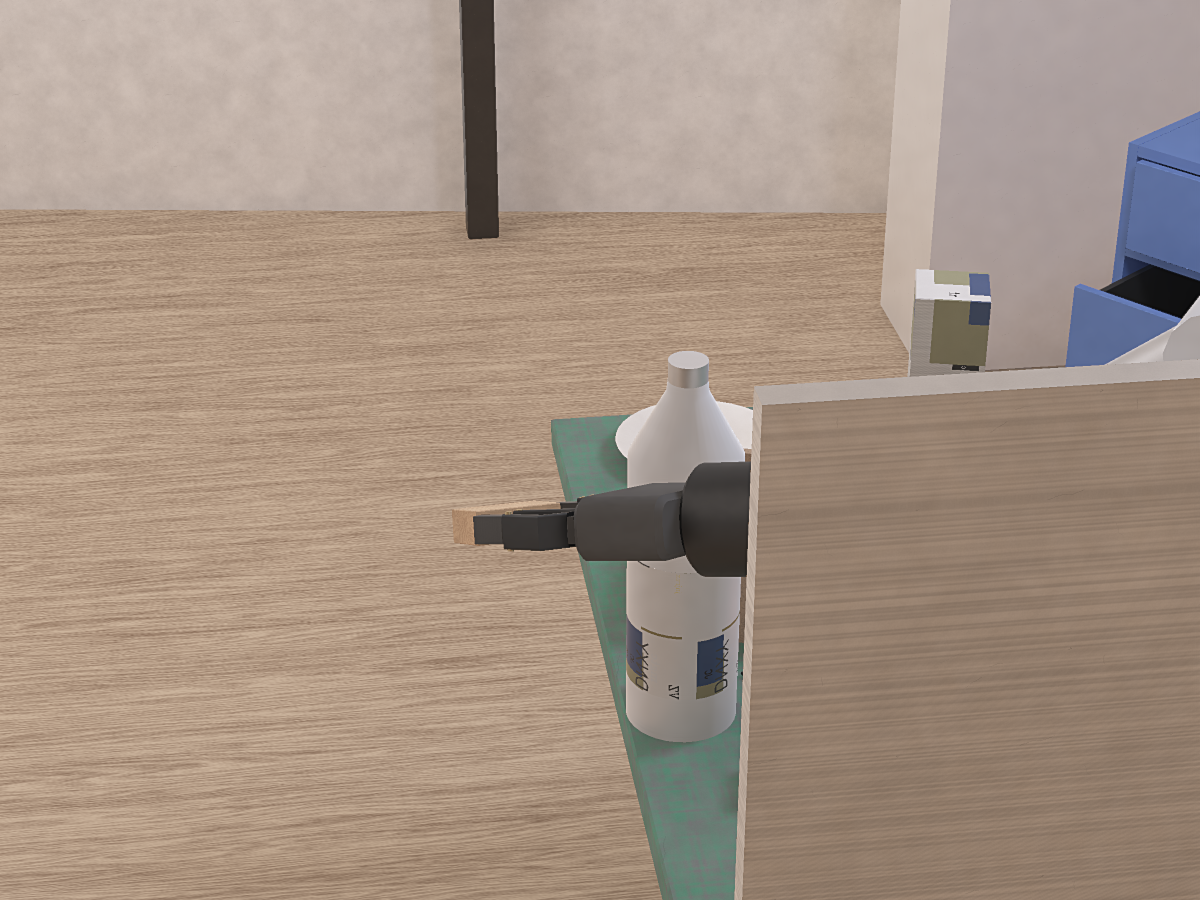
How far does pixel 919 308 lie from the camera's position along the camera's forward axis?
199.3 cm

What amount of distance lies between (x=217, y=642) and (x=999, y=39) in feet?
4.965

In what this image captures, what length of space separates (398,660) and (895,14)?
180.6cm

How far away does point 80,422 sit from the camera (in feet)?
11.600

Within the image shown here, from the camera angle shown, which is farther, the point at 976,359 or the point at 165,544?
the point at 165,544

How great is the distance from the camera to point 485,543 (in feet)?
4.808

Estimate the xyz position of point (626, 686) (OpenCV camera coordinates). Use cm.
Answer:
(2.1, 18.7, 174.2)

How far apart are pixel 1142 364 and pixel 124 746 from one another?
6.343ft

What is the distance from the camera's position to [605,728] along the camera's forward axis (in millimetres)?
2804

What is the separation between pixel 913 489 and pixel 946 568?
2.03 inches

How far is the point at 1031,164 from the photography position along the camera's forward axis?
11.566 ft

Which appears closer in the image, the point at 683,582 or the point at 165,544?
the point at 683,582

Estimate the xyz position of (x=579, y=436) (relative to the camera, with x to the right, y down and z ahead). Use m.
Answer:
(-0.020, -0.013, 2.163)

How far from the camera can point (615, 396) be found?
3617 millimetres

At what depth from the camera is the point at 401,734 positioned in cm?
279.3

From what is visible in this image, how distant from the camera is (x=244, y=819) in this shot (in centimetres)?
264.1

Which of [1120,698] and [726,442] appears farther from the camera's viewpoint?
[726,442]
